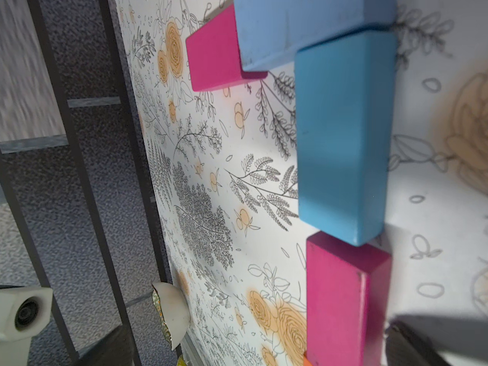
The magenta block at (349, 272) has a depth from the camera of 92 mm.
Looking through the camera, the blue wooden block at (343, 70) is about 77 mm away.
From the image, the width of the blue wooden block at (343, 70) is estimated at 31 mm.
